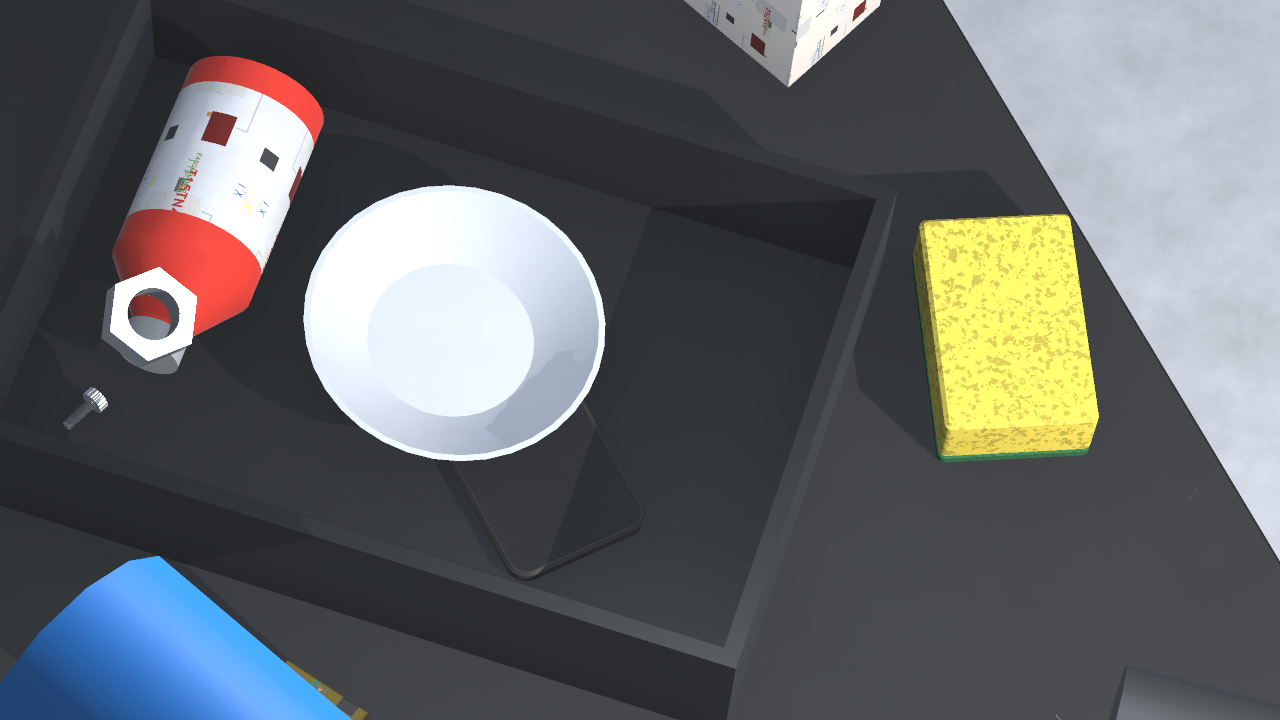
Query: From this vantage point, how far off is the plate near x=454, y=323?
A) 2.2 metres
B) 1.3 metres
Result: A
Query: Can you tell how far the nut near x=174, y=304 is from the camera?
A) 4.0 metres
B) 2.1 metres
C) 0.6 metres
D) 1.2 metres
Result: B
Query: Estimate the camera's range to the point at x=1247, y=384.
A) 1.5 metres
B) 3.2 metres
C) 6.7 metres
Result: B
